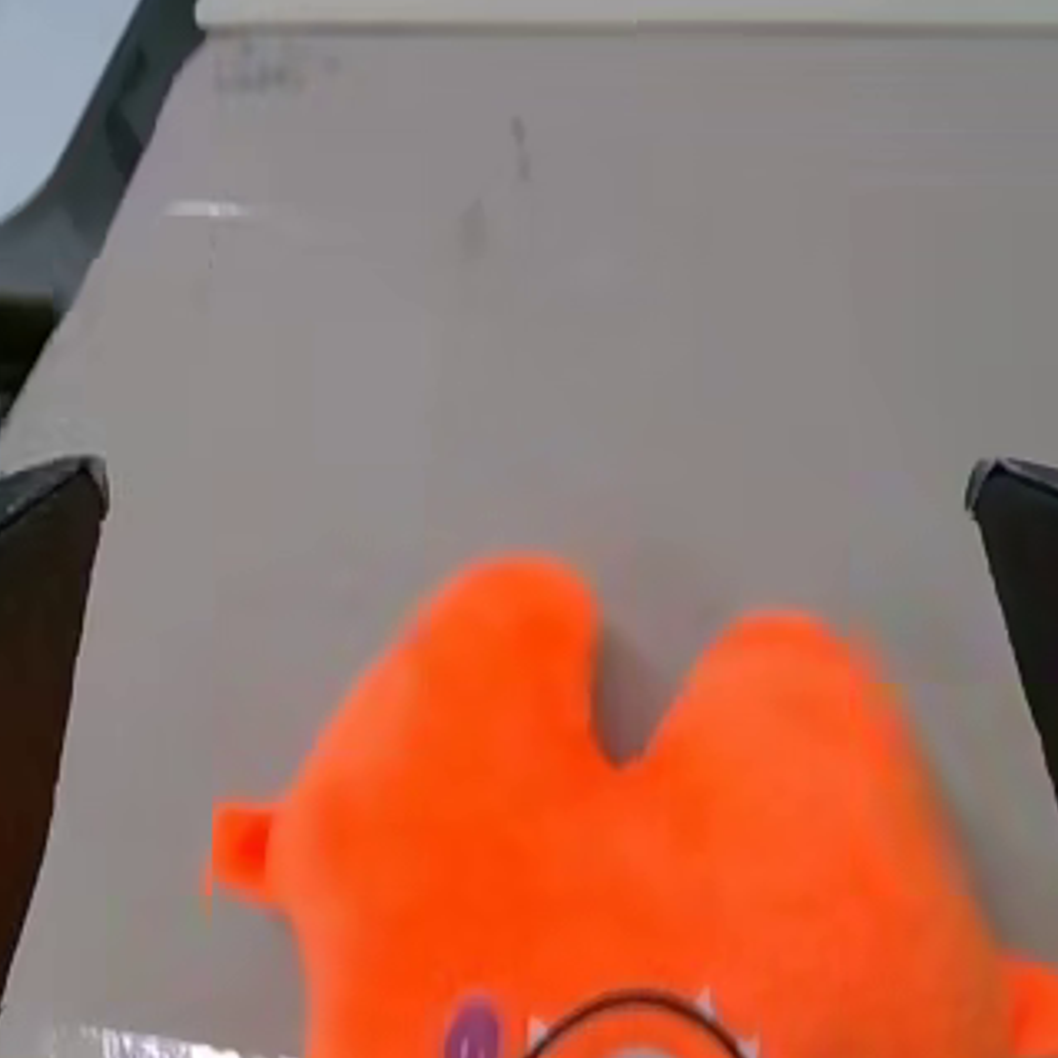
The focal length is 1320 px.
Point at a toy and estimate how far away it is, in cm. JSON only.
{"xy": [701, 966], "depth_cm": 16.5}
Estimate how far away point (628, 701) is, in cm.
22.2
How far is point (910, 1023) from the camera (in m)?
0.159
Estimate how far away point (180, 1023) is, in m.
0.206
